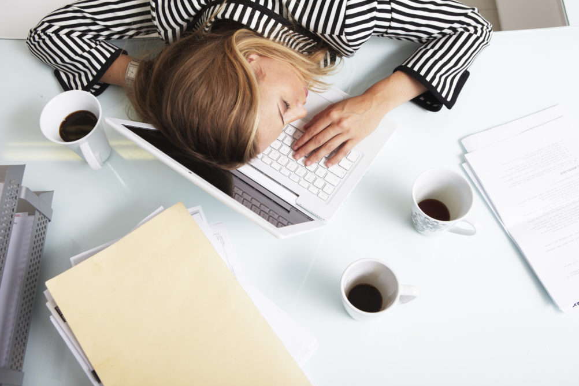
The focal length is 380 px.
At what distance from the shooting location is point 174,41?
0.88 m

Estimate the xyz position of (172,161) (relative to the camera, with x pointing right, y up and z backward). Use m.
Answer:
(-0.21, 0.06, -0.69)

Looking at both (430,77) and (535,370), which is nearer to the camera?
(535,370)

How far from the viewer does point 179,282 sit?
684 mm

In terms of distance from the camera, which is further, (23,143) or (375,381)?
(23,143)

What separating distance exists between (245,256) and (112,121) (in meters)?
0.36

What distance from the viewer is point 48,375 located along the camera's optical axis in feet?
2.29

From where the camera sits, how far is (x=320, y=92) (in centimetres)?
87

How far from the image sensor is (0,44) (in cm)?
94

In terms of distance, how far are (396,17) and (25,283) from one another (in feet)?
3.04

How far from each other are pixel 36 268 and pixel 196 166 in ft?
1.24

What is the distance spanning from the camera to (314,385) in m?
0.66

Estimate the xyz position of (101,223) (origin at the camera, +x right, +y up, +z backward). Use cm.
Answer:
(-40, -7, -80)

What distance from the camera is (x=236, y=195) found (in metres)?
0.70

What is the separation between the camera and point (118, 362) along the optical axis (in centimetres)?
63

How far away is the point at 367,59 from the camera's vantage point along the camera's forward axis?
3.04 ft

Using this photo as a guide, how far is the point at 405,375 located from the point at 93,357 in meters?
0.54

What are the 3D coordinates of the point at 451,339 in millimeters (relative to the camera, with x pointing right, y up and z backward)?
(300, -272, -700)

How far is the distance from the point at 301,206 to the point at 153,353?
14.6 inches

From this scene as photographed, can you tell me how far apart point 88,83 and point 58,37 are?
0.12 metres

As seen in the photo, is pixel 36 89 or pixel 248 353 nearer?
pixel 248 353
